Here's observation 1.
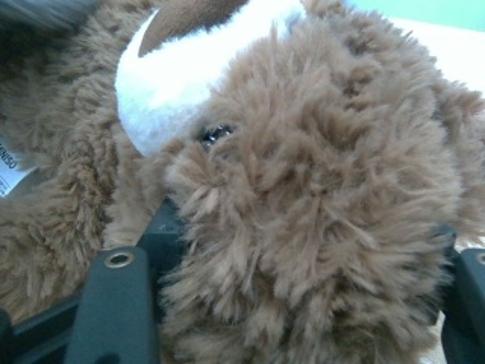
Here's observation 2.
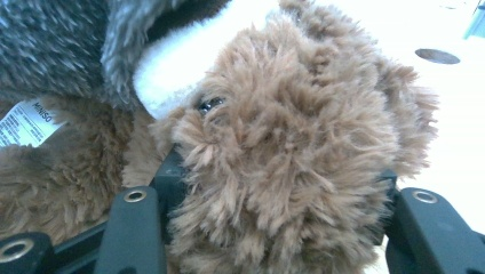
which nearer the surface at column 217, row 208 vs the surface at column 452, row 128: the surface at column 217, row 208
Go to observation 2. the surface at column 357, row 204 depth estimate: 6.6 cm
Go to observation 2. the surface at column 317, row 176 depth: 6.4 cm
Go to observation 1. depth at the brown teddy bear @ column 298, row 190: 7.1 cm
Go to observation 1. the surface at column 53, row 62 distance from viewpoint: 14.0 cm
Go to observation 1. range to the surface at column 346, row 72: 7.6 cm
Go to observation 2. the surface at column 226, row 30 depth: 8.5 cm
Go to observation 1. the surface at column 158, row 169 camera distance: 8.9 cm
